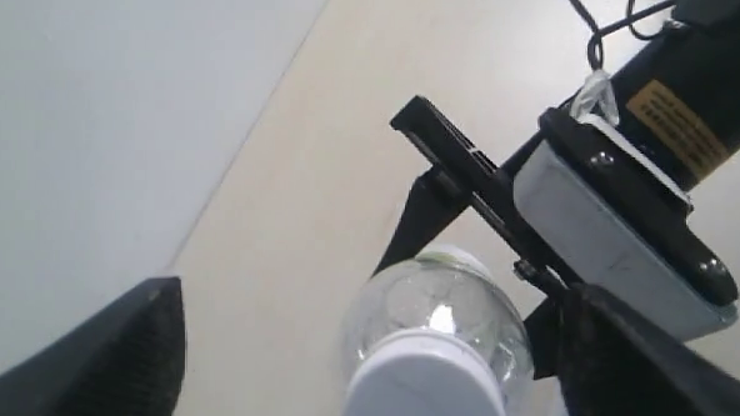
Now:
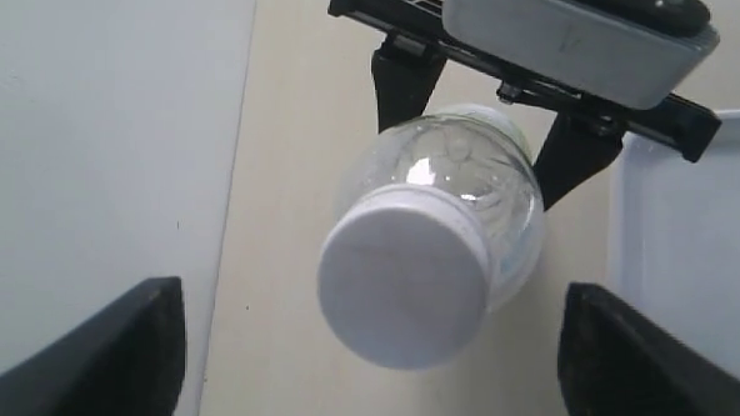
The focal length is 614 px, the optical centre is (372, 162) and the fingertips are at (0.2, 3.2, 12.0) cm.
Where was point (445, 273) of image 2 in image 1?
out of view
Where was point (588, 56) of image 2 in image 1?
[628, 283]
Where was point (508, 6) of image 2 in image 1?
[581, 213]
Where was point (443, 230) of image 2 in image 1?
[480, 391]
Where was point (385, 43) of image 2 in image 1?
[429, 173]
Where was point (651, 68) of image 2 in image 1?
[676, 316]
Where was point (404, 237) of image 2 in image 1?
[441, 384]
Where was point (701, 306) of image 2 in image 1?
out of view
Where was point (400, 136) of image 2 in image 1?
[427, 274]
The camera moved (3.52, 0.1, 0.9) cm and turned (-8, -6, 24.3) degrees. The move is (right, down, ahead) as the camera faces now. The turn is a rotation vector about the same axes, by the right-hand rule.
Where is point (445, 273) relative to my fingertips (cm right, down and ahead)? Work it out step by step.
Same point in image 1: out of view, so can't triangulate
Depth by eye ≈ 12.1 cm
Right of the camera = (x - centre x) · depth / focal length = (445 - 372) · 12.1 / 614 = 1.4 cm
Down from the camera = (y - centre y) · depth / focal length = (273 - 162) · 12.1 / 614 = 2.2 cm
From the fingertips = (right, down, depth) - fingertips = (1.4, 2.2, 12.1) - (0.2, 3.2, 12.0) = (1.2, -1.0, 0.1) cm
Would closing now pinch that exact spot? yes
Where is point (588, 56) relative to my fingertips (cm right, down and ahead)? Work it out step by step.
Same point in image 1: (628, 283)
Lens distortion: small
Without the rotation = (628, 283) rotated by (8, 6, -24.3) degrees = (715, 68)
Disparity in x = 715 - 588 = 127 px
Pixels from centre = 715 - 372 = 343 px
Depth = (focal length · move right - pixels from centre · move ahead) / disparity = (614 · 3.52 - 343 · 0.9) / 127 = (2161.28 - 308.7) / 127 = 1852.58 / 127 = 14.6 cm
Right of the camera = (x - centre x) · depth / focal length = (588 - 372) · 14.6 / 614 = 5.1 cm
Down from the camera = (y - centre y) · depth / focal length = (56 - 162) · 14.6 / 614 = -2.5 cm
From the fingertips = (right, down, depth) - fingertips = (5.1, -2.5, 14.6) - (0.2, 3.2, 12.0) = (4.9, -5.7, 2.6) cm
Would closing now pinch that exact spot? no
